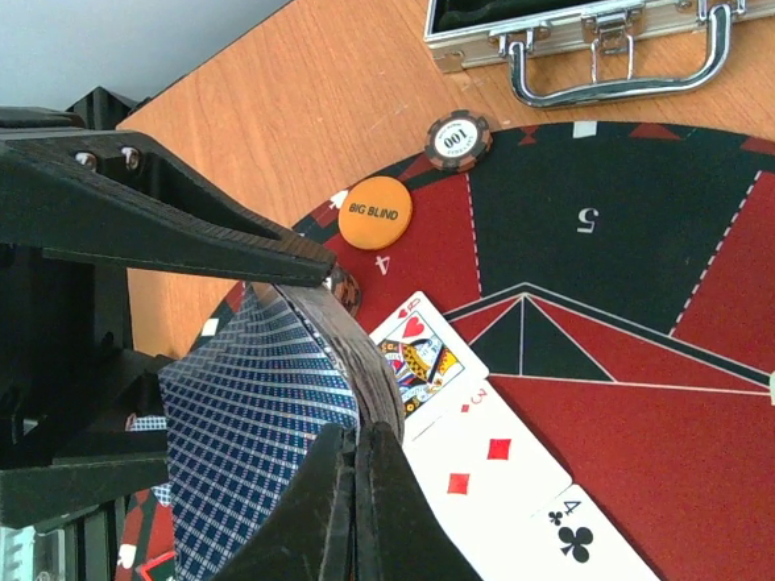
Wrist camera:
Would a move to the left bring the gripper in line with the dark triangular marker near (551, 355)? (Y/N)

N.

Distance from the jaw tips to the orange BIG BLIND button near (374, 216) along the approach axis? Tell me briefly.

Around 22.9 cm forward.

Is the dark triangular marker near (551, 355) still farther away than 5.9 cm along the line the tool tip is pointing? (Y/N)

Y.

